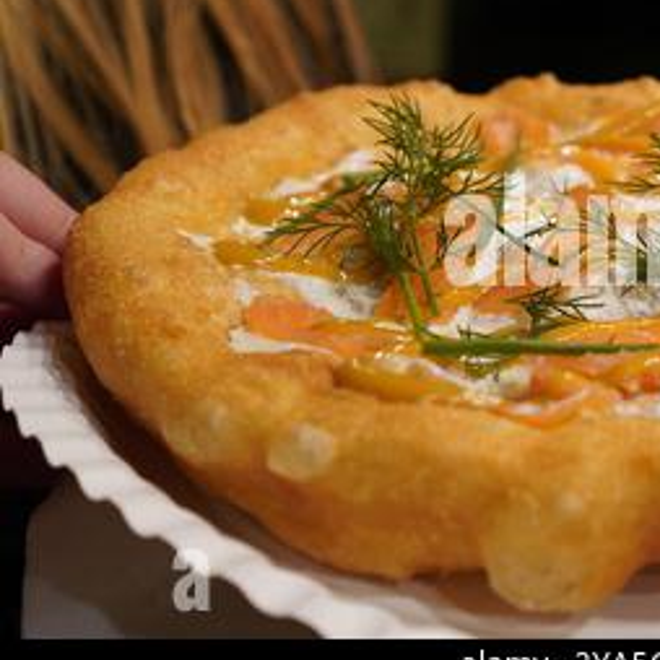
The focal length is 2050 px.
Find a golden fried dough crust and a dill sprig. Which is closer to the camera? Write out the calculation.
Golden fried dough crust: pixel (580, 469), depth ≈ 34.7 cm
Dill sprig: pixel (404, 219), depth ≈ 41.0 cm
Comparison: 34.7 < 41.0
Closer: golden fried dough crust
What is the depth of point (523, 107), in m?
0.483
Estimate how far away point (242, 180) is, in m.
0.443
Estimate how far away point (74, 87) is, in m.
0.521
